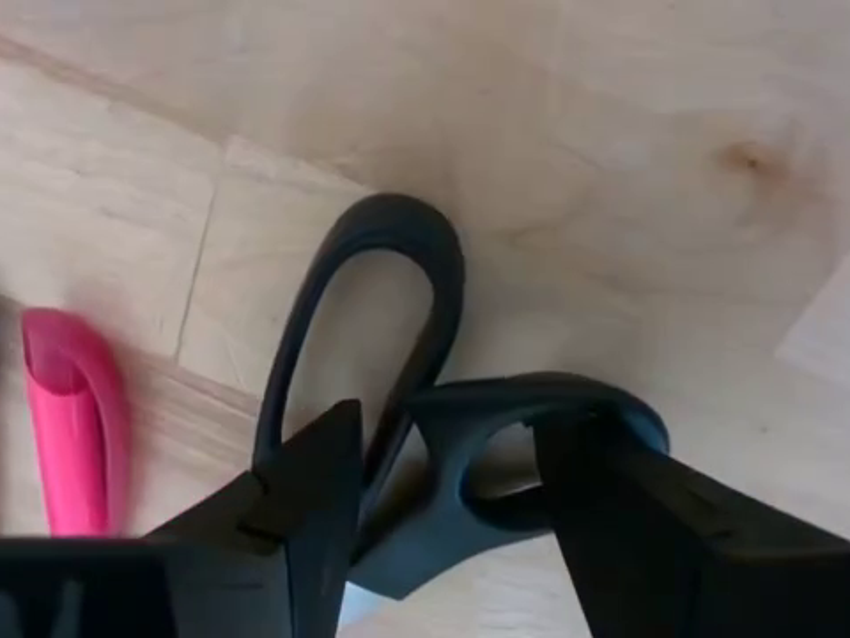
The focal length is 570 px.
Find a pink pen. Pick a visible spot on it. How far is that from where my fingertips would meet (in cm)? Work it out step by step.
Where the fingertips would meet: pixel (449, 419), depth ≈ 10.9 cm
Pink pen: pixel (75, 381), depth ≈ 11.0 cm
Forward = object depth − fingertip depth = 11.0 − 10.9 = 0.1 cm
Right of the fingertips ≈ -7.2 cm
Down from the fingertips ≈ -0.7 cm
Total distance = √(forward² + right² + down²) = √(0.1² + (-7.2)² + (-0.7)²) = 7.2 cm
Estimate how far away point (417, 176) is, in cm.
9.0
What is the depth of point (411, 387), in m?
0.10
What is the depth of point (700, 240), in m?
0.09
